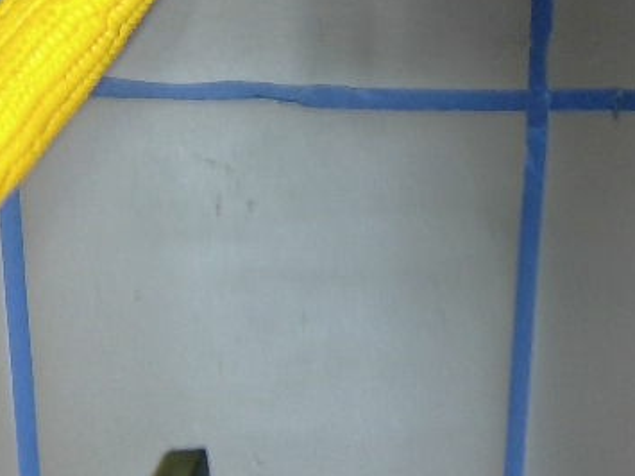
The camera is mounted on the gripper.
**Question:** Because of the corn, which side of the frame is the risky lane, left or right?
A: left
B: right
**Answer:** A

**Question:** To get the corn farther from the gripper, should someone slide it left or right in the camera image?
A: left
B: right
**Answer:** A

